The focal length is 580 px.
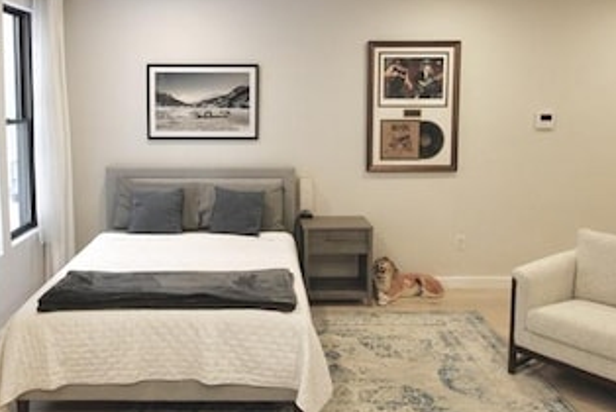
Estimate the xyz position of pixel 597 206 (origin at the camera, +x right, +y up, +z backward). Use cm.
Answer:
(248, 1, -530)

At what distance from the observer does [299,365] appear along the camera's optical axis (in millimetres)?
2914

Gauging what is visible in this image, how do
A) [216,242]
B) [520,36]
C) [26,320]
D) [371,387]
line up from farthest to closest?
[520,36] > [216,242] > [371,387] > [26,320]

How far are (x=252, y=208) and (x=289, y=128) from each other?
33.4 inches

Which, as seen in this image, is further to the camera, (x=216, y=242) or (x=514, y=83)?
(x=514, y=83)

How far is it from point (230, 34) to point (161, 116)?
905mm

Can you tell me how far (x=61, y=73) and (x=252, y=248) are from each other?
6.70 feet

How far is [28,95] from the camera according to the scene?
4305 mm

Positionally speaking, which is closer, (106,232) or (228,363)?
(228,363)

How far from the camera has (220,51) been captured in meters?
4.79

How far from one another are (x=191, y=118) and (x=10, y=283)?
6.20 feet

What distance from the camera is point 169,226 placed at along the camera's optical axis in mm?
4474

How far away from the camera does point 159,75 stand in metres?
4.76

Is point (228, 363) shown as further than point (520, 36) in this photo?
No

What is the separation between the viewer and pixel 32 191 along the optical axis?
449cm

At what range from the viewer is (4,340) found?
2.82 meters

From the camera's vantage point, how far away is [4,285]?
3911mm

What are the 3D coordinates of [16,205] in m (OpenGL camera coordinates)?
(-2.24, 0.01, -4.32)

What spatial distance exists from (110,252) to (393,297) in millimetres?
2318

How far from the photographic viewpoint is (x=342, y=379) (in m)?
3.53

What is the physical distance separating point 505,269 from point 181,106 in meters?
3.15

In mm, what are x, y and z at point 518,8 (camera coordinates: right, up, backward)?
(1764, 1678, -4978)

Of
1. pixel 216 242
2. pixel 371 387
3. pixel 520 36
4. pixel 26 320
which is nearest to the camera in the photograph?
pixel 26 320
